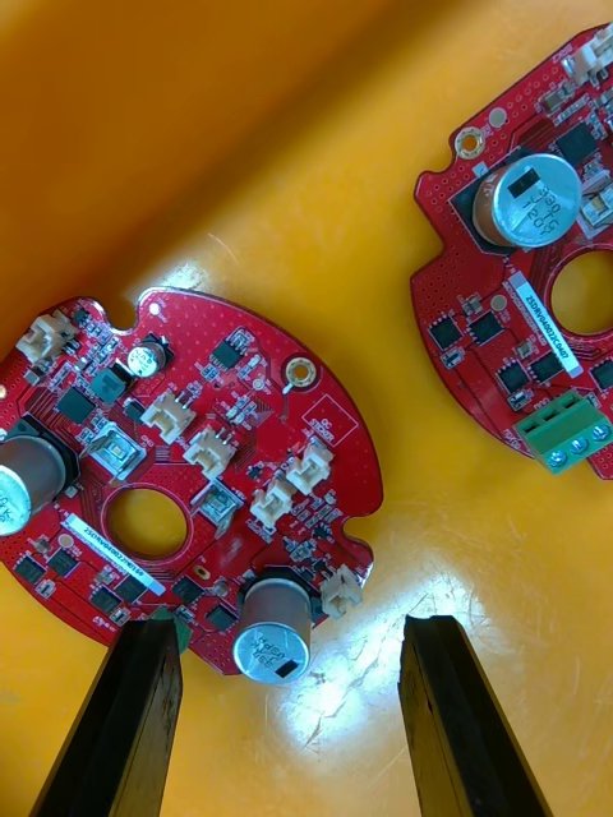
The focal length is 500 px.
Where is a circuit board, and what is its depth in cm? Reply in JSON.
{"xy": [224, 415], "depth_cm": 10.5}
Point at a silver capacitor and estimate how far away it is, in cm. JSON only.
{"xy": [275, 626], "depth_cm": 10.1}
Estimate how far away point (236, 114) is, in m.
0.10
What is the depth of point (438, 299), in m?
0.11
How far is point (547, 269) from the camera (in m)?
0.11
